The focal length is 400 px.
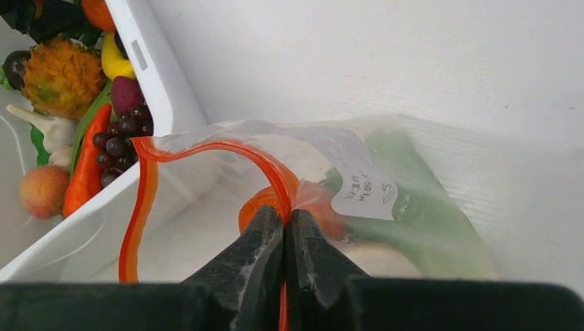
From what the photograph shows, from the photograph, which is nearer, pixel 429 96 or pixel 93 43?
pixel 429 96

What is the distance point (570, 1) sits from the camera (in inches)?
14.63

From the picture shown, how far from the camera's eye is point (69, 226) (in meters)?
0.36

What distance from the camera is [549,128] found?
0.35 meters

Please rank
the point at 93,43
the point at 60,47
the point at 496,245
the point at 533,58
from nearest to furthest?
1. the point at 496,245
2. the point at 533,58
3. the point at 60,47
4. the point at 93,43

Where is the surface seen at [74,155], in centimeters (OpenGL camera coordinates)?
(-26.5, 1.2, -48.6)

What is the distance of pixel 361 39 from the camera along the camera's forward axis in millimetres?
448

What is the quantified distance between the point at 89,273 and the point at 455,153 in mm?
447

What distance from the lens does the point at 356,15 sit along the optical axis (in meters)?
0.46

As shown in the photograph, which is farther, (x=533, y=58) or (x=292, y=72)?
(x=292, y=72)

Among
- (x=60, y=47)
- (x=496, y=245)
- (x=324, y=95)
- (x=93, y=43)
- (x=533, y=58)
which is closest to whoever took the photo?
(x=496, y=245)

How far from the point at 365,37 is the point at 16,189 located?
49.7 cm

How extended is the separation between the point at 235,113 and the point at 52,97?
0.24 meters

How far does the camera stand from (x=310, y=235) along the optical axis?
0.11 meters

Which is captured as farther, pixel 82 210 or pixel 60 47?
pixel 60 47

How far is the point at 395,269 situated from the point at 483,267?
0.248 ft

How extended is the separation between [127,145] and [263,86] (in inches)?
6.69

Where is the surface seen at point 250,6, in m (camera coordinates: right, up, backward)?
(-0.055, 0.208, -0.522)

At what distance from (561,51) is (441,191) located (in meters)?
0.17

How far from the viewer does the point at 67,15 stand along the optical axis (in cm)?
52.3

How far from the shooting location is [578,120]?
1.138 feet

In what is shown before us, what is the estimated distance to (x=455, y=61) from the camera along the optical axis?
0.40m

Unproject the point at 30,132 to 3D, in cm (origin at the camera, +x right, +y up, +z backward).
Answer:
(-39.6, 4.9, -60.1)
